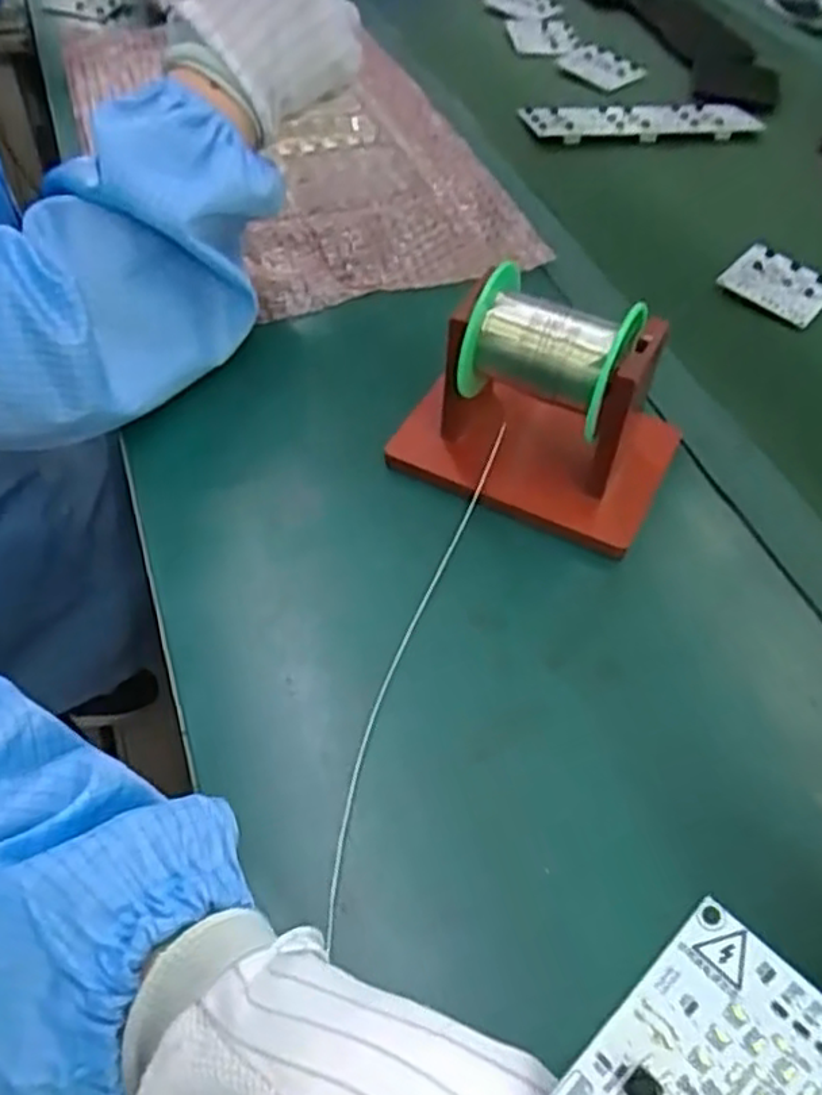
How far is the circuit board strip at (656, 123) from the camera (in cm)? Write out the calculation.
Edges: (525, 126), (761, 122)
True span ≈ 21.0 cm
Span in the image = sqrt((761 - 525)^2 + (126 - 122)^2) = 236 px
Focal length ≈ 830 px
Distance = focal length * true span / span in the image = 830 * 21.0 / 236 = 73.9 cm
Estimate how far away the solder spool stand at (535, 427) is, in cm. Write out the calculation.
Edges: (445, 352), (678, 446)
True span ≈ 12.7 cm
Span in the image = sqrt((678 - 445)^2 + (446 - 352)^2) = 251 px
Distance = focal length * true span / span in the image = 830 * 12.7 / 251 = 42.0 cm
